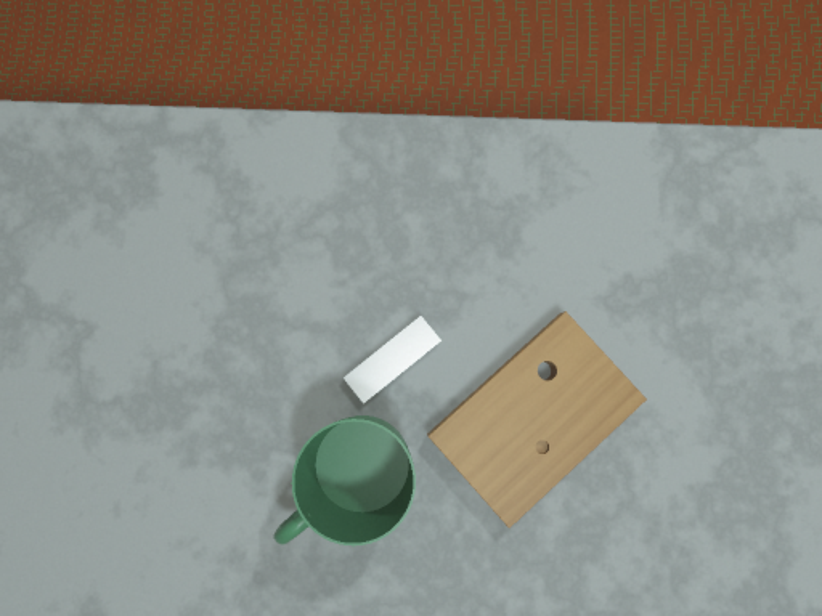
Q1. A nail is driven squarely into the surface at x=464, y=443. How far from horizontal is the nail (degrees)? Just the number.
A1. 90

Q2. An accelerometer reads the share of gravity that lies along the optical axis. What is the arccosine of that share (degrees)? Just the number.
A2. 6

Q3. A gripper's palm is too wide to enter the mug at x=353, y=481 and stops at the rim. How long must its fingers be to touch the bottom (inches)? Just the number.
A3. 2.8

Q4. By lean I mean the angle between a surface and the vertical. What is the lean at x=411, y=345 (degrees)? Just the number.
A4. 90

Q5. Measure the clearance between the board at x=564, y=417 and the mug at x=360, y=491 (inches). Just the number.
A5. 0.6

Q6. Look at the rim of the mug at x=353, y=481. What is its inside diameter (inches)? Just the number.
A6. 2.7

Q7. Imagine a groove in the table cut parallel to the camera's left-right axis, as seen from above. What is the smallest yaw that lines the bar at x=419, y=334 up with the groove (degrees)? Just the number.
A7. 39

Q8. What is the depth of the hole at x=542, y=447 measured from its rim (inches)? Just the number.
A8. 0.2

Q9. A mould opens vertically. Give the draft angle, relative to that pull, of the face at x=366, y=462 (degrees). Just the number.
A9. 90

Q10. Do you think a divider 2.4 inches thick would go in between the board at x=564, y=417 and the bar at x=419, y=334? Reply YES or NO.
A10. NO.

